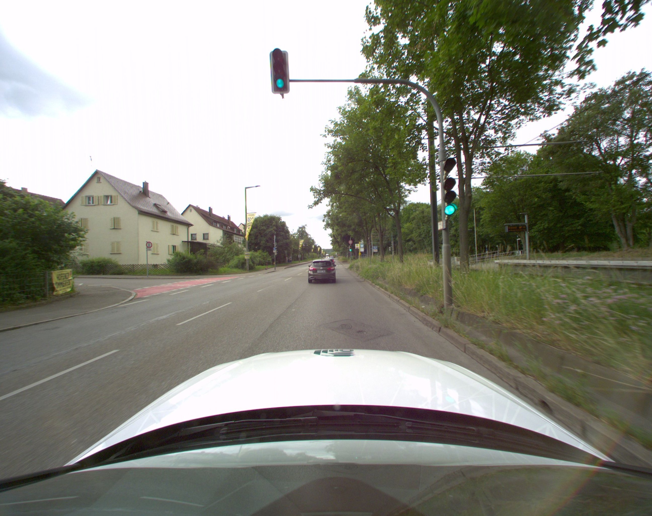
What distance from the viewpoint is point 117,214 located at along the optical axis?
28.4m

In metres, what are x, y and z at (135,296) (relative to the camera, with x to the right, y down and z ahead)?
(-9.93, 1.99, 12.41)

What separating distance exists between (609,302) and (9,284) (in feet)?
50.9

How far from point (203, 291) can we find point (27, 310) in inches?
237

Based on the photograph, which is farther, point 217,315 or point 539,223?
point 539,223

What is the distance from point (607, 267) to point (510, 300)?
16445 millimetres

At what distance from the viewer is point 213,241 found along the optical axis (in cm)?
4697

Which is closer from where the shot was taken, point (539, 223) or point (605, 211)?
point (605, 211)

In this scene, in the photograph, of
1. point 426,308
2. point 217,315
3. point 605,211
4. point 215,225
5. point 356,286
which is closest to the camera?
point 426,308

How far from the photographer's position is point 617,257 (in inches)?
606

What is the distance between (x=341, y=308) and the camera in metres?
7.33

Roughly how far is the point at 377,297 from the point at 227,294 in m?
6.90

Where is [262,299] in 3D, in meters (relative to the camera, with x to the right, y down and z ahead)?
(-2.62, 1.63, 9.44)

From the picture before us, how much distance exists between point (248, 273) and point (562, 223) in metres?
32.3

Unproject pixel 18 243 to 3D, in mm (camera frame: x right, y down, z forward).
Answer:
(-11834, -475, 9253)

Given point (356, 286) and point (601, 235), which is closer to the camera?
point (356, 286)

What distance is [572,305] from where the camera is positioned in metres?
2.78

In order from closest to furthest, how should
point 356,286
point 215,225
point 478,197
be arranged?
point 356,286 → point 478,197 → point 215,225

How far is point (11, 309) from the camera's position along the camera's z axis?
8.23 metres

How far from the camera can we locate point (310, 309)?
7290mm

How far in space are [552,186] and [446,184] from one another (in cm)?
2476

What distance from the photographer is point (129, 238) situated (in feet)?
93.1

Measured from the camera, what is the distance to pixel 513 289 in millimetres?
4369
